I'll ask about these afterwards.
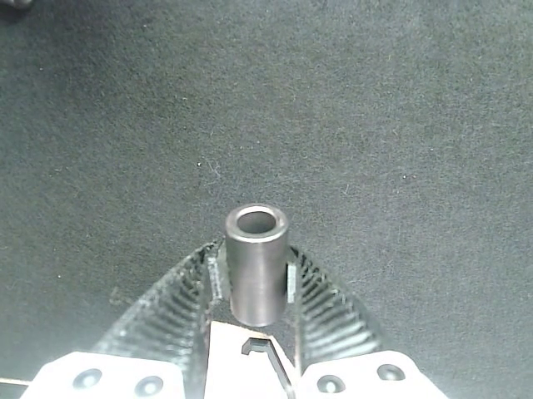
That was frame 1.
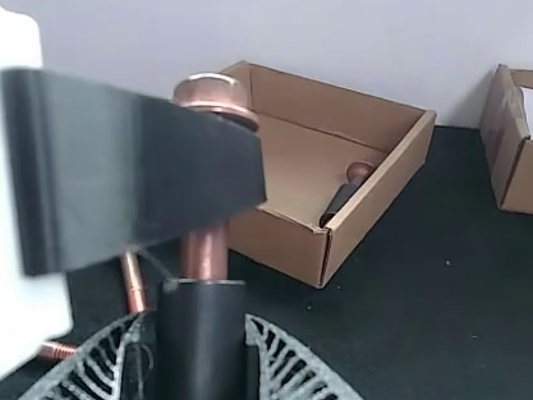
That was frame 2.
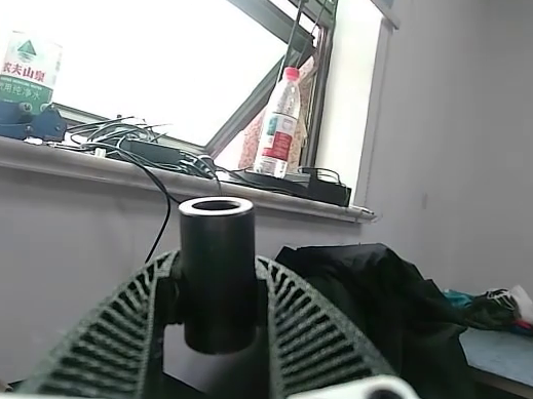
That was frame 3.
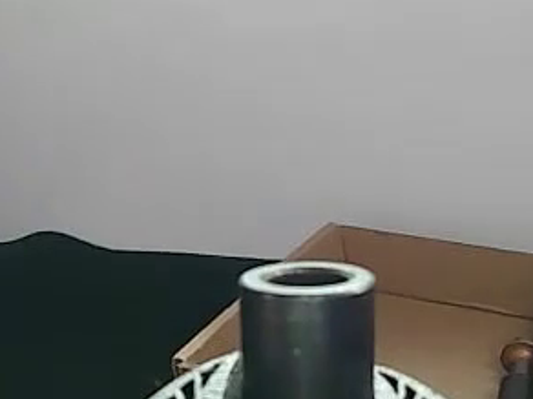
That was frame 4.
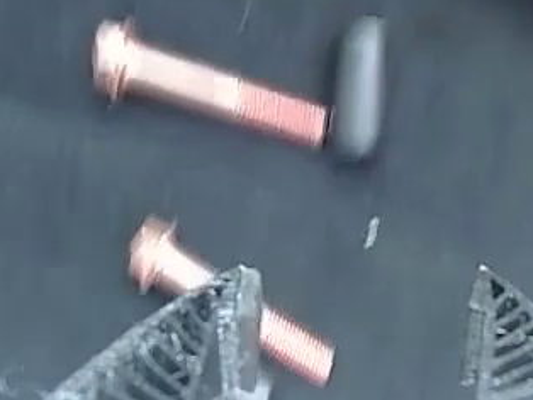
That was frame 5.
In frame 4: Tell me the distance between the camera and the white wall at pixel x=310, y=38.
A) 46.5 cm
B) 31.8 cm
A

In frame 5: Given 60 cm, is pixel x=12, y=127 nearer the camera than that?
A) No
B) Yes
B

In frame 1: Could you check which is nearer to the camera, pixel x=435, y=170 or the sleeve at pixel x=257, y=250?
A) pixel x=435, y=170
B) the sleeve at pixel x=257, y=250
B

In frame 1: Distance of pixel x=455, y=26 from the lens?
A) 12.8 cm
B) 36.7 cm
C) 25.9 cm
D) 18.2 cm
D

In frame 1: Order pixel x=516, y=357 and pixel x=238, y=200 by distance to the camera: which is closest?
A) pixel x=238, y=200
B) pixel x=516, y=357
A

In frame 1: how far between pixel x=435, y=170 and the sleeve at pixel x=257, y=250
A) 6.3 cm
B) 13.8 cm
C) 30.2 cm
B

